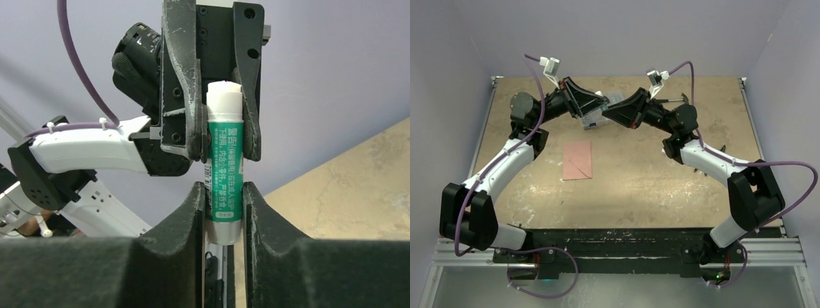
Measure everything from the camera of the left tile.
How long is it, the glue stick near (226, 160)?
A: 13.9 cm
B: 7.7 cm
B
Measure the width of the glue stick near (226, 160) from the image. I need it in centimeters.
1.5 cm.
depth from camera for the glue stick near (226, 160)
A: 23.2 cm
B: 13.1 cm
B
